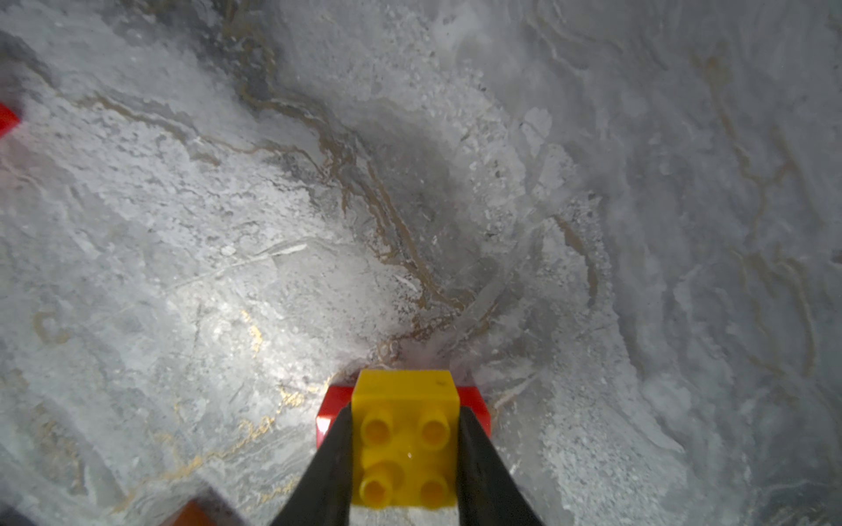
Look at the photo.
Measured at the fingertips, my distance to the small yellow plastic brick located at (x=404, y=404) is 1.6 cm.
